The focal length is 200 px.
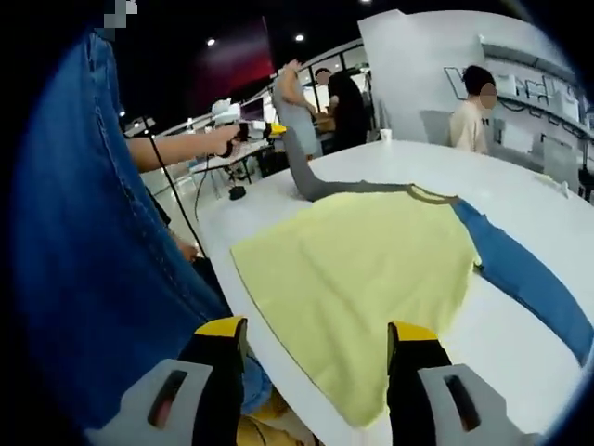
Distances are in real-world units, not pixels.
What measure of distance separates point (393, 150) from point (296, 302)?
0.903m

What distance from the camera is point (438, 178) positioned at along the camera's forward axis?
472 mm

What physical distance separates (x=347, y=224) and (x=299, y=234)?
0.302ft

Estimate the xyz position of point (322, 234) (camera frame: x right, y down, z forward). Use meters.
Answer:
(0.027, 0.005, 0.350)

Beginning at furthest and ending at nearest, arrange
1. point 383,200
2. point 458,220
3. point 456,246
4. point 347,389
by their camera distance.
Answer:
point 383,200 > point 458,220 > point 456,246 > point 347,389

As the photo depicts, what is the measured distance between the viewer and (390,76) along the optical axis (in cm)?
187.4

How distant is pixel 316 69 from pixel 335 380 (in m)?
5.034

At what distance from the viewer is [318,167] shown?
75.9cm

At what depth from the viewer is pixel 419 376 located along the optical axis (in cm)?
4.8

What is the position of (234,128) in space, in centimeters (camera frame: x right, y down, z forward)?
(-17.4, -24.6, 39.8)

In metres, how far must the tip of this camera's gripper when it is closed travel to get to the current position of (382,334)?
0.097

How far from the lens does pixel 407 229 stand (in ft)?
1.020

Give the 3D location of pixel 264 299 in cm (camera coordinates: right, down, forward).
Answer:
(-5.9, 9.1, 25.0)

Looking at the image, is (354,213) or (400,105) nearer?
(354,213)

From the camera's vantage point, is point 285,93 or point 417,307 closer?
point 417,307

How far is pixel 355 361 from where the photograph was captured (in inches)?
6.15

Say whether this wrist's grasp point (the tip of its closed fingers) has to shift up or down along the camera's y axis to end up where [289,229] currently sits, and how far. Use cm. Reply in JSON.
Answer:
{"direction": "up", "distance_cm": 6.1}

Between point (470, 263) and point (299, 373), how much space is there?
25.8cm

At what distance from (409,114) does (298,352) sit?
2.898 meters

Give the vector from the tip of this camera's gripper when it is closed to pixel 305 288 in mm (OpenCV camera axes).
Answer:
(-14, 20, 127)

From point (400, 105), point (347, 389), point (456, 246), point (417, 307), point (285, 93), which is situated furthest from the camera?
point (400, 105)

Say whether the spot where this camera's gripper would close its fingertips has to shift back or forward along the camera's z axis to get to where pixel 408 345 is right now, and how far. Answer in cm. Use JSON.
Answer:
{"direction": "back", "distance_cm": 5.5}

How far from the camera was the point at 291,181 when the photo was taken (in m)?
0.670

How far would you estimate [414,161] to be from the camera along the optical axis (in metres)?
0.646

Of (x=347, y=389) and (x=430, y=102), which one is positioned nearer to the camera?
(x=347, y=389)

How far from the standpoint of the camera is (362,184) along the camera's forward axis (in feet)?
1.609

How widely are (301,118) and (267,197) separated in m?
1.467
